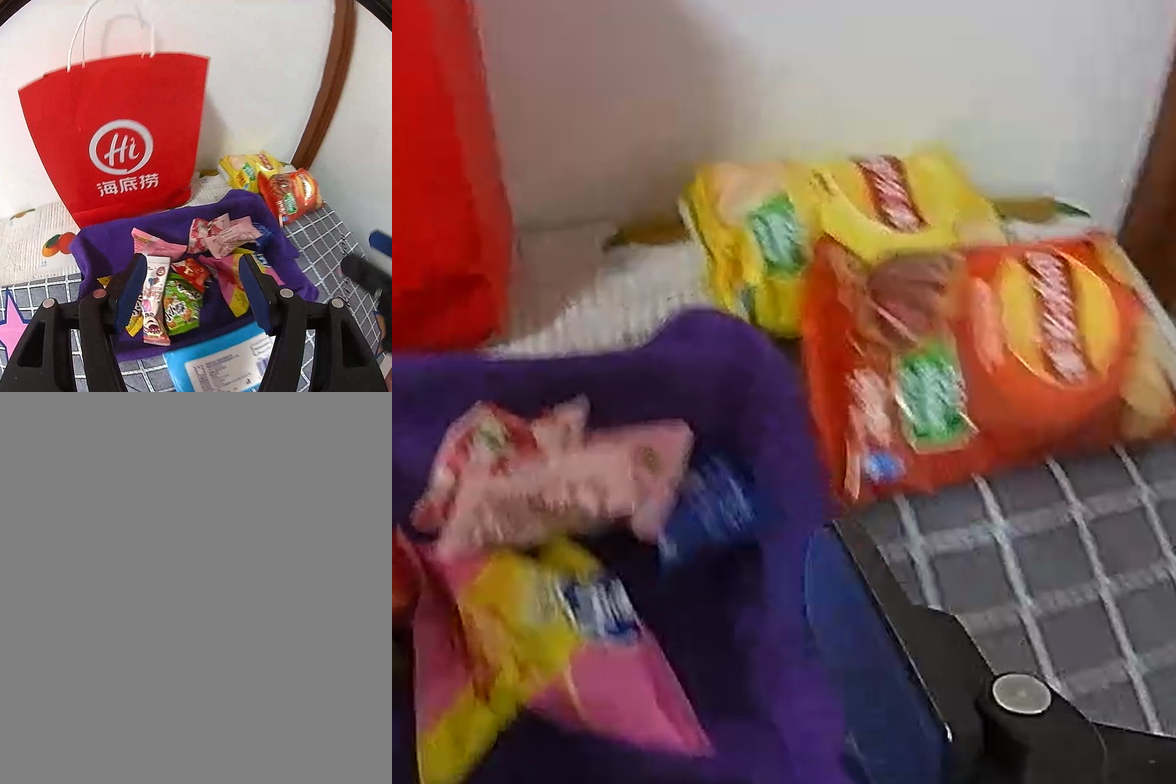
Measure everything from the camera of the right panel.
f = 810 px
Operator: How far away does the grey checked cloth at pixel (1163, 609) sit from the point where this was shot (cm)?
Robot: It's roughly 33.5cm from the lens.
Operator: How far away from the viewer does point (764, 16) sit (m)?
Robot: Depth: 0.413m.
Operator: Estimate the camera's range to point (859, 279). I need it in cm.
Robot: It's roughly 35.7cm from the lens.
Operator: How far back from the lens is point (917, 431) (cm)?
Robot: It's 34.4cm away.
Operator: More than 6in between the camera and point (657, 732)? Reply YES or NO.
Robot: YES
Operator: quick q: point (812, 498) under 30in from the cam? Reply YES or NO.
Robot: YES
